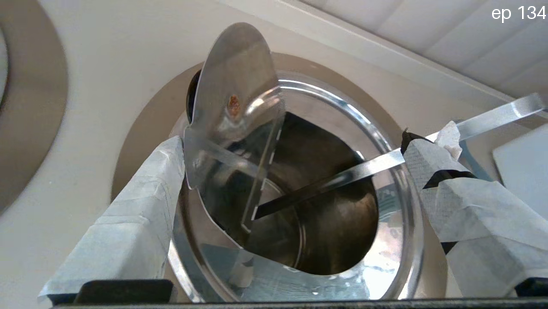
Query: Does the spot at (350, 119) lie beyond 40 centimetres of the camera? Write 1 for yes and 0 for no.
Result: 0
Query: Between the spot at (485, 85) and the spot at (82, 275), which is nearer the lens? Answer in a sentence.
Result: The spot at (82, 275) is the nearer one.
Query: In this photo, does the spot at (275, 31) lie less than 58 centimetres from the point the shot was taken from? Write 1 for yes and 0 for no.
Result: 1
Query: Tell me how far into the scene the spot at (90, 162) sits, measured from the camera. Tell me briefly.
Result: Estimated at 18.7 centimetres.
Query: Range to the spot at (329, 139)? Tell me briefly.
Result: 27.0 centimetres, roughly.
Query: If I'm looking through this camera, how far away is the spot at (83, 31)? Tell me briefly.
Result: Close to 21.6 centimetres.
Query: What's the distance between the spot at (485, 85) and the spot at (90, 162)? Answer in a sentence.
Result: I'd say 48.1 centimetres.
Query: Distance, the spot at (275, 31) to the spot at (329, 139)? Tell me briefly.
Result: Around 13.4 centimetres.
